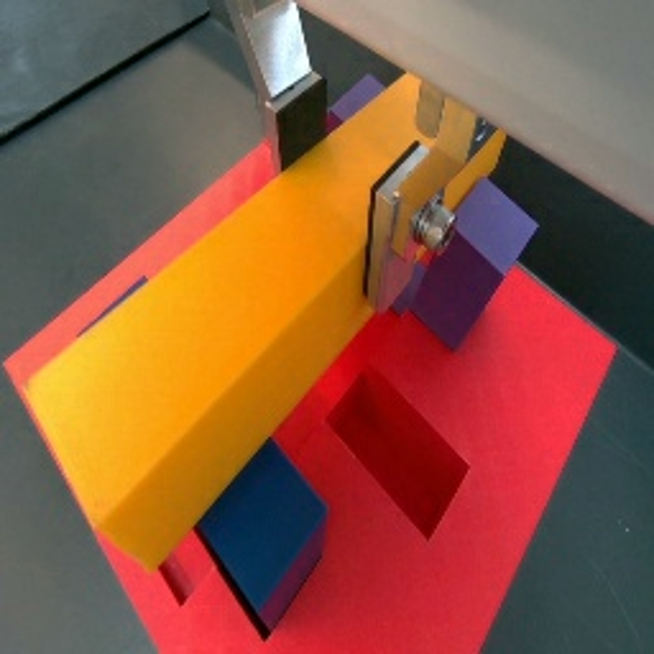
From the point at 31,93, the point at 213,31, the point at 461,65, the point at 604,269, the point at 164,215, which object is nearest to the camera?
the point at 461,65

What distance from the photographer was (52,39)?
1.196 ft

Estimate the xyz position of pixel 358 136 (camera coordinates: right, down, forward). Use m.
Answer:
(0.014, -0.053, 0.147)

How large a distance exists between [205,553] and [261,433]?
0.270ft

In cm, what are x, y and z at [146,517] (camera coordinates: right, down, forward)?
(-4.0, 3.3, 9.2)

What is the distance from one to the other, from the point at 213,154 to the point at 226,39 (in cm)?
14.0

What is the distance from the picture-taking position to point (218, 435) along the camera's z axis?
10.1cm

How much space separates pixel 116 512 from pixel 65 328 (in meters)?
0.163

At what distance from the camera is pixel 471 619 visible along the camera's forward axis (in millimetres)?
159

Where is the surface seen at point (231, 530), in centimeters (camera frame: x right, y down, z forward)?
(-2.7, 4.6, 12.0)

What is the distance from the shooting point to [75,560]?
0.214m

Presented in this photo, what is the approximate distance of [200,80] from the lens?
1.295ft

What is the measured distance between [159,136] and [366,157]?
0.284 meters

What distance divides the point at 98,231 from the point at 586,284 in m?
0.365

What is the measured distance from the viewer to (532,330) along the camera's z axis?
0.710ft

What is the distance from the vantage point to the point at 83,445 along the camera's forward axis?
3.37 inches

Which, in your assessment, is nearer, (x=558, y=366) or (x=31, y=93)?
(x=558, y=366)

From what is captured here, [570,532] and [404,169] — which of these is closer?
[404,169]

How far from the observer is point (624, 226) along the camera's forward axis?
0.809ft

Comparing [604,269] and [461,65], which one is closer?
[461,65]

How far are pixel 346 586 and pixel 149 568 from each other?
87mm

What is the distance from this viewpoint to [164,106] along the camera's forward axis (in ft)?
1.237

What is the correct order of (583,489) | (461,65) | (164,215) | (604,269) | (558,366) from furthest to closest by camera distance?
(164,215) → (604,269) → (583,489) → (558,366) → (461,65)
